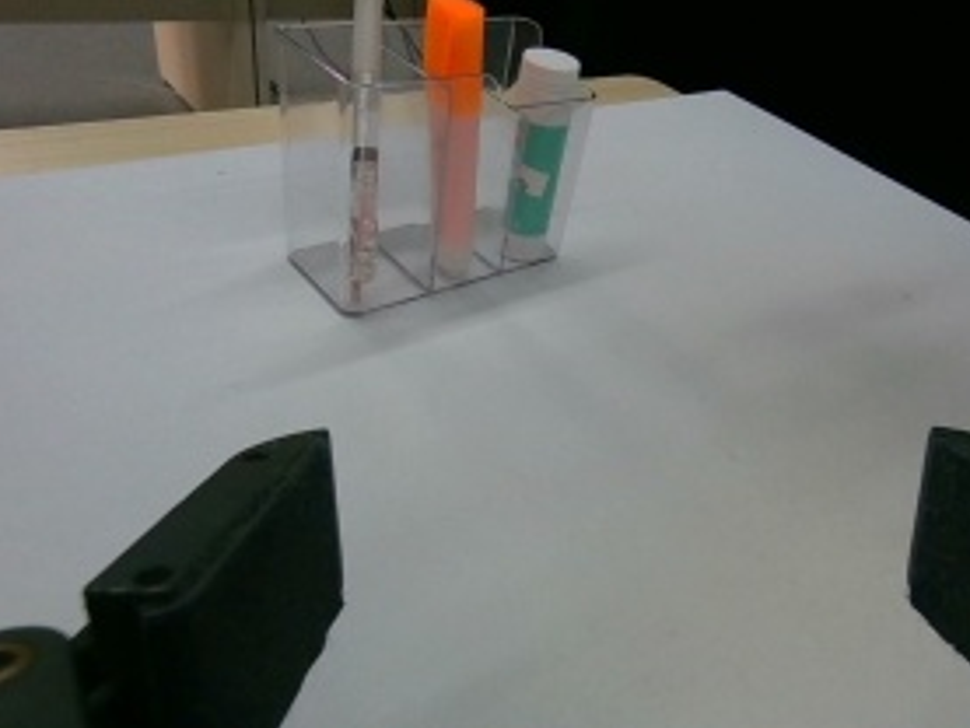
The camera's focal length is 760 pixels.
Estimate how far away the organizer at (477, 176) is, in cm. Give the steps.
Real size: about 13.1 cm
Edges: (286, 170), (580, 153)
Size in the image = sqrt((580 - 286)^2 + (170 - 153)^2) = 294 px
Distance from the camera = focal length * real size / size in the image = 760 * 13.1 / 294 = 33.9 cm
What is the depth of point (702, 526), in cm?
28.0
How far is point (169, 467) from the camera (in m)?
0.252
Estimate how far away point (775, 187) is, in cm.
53.6
